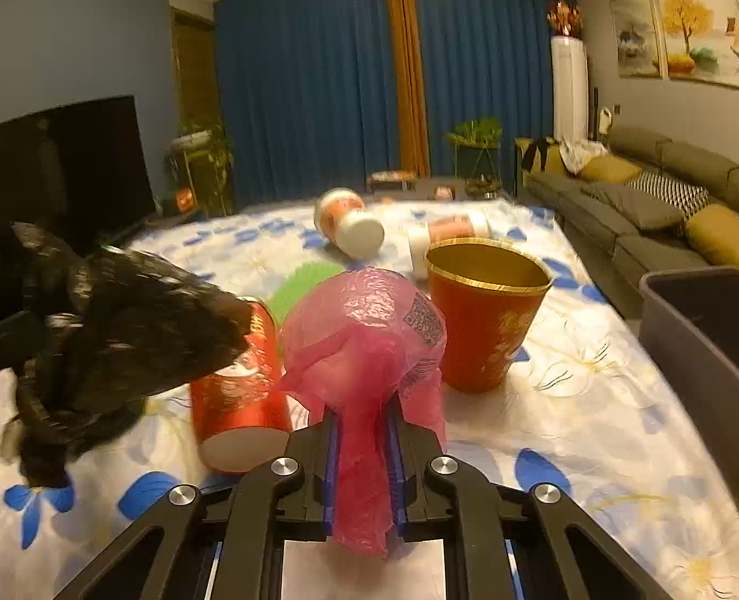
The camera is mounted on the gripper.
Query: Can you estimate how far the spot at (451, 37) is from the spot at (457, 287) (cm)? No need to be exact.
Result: 330
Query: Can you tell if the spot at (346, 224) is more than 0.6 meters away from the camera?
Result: No
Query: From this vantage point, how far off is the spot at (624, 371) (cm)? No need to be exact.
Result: 20
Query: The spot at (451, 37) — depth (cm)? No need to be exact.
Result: 232
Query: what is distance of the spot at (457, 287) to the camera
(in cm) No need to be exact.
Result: 17
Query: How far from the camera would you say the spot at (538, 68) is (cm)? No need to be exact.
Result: 234
